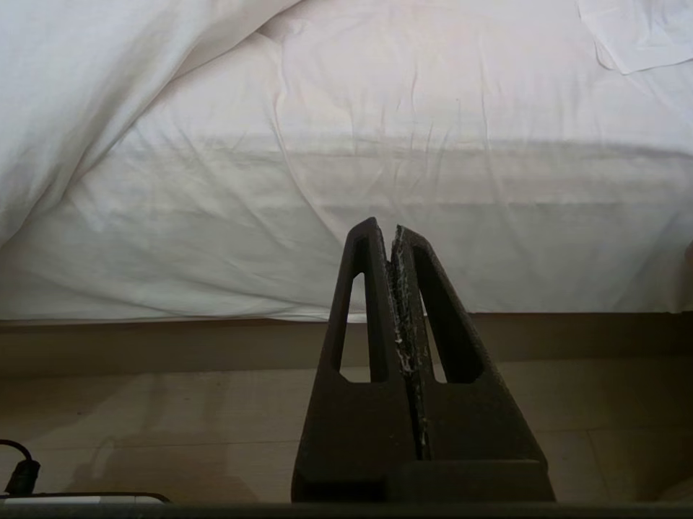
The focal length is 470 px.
Which is more close to camera, pixel (263, 37) or the wood-toned floor at (181, 404)?

Pixel (263, 37)

depth from camera for pixel (260, 194)
[centimeters] A rough figure will do.

Approx. 41 centimeters

Camera distance of pixel (258, 339) (centimeters)? A rough figure will do.

Approx. 81 centimeters

Do you think pixel (215, 231) or pixel (62, 99) is closer to the camera?

Pixel (62, 99)

How much distance separates the camera from pixel (688, 131) (centimeters)? A rough figure will do.

Approx. 39 centimeters

What's the distance from my viewpoint to pixel (136, 99) (centimeters)? A rough figure will do.

Approx. 38 centimeters

